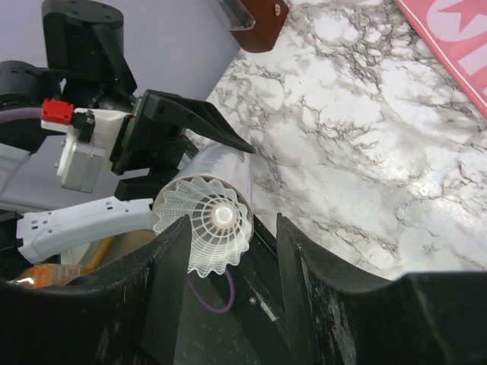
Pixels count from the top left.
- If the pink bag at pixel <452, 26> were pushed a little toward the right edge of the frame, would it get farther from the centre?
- Yes
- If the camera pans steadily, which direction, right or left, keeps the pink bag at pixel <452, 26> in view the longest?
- Right
